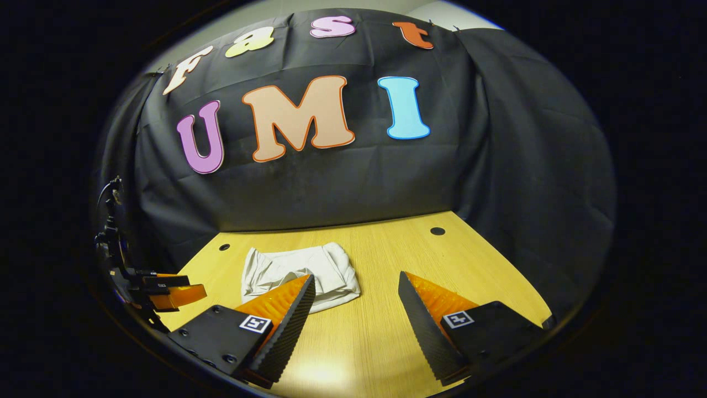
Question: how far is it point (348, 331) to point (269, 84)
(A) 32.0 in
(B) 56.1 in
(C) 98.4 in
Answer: A

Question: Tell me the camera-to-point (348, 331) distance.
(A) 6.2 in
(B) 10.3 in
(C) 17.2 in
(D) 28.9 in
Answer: B

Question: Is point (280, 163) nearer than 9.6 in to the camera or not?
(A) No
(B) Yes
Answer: A

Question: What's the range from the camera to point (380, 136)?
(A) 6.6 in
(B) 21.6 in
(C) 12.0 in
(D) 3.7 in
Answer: B

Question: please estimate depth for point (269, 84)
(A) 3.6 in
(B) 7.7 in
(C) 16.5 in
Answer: C

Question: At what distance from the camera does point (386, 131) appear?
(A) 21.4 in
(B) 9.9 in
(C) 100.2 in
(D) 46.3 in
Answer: A

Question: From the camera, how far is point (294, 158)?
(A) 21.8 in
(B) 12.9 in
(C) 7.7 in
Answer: A

